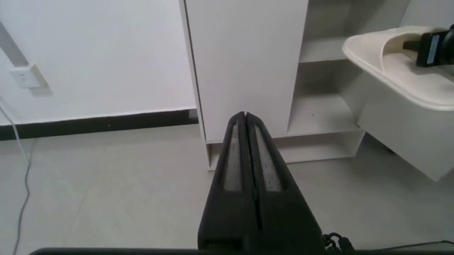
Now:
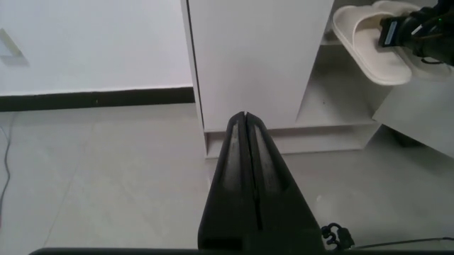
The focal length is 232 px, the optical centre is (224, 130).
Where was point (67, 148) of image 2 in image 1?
[81, 167]
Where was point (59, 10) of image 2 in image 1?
[82, 47]
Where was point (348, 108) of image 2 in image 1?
[335, 117]
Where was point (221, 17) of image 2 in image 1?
[216, 42]
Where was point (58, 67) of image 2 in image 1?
[77, 96]
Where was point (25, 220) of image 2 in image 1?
[43, 233]
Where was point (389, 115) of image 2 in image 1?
[370, 119]
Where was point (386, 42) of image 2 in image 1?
moved
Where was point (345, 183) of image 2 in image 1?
[340, 187]
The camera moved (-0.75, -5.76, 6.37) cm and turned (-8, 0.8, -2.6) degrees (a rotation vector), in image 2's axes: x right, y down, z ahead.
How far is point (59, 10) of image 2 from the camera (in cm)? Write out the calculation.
In image 1: (82, 47)
Lens distortion: small
Without the rotation = (82, 47) rotated by (8, -0.8, 2.6) degrees = (73, 0)
Shift in x = 73 − 59 = 14 px
Pixels from centre = 73 − 224 = -151 px
Depth = (focal length × move right − pixels from centre × move ahead) / shift = (232 × (-0.75) − (-151) × 6.37) / 14 = (-174 − (-961.87)) / 14 = 787.87 / 14 = 56.3 cm
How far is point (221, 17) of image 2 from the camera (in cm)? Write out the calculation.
In image 1: (216, 42)
Lens distortion: small
Without the rotation = (216, 42) rotated by (8, -0.8, 2.6) degrees = (217, 2)
Shift in y = 2 − 17 = -15 px
Pixels from centre = 2 − 130 = -128 px
Depth = (focal length × move down − pixels from centre × move ahead) / shift = (232 × (-5.76) − (-128) × 6.37) / (-15) = (-1336.32 − (-815.36)) / (-15) = -520.96 / (-15) = 34.7 cm
